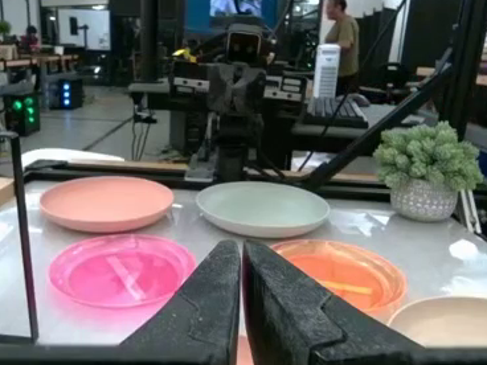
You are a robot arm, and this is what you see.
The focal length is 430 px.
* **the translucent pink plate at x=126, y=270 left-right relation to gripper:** left
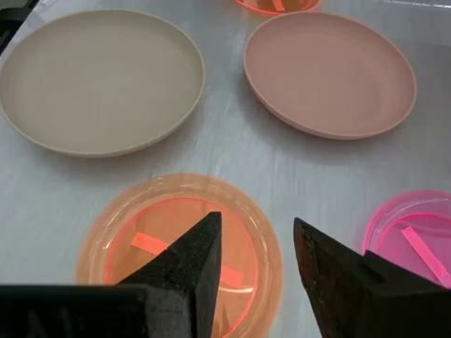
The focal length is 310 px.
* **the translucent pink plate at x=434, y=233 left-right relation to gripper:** right
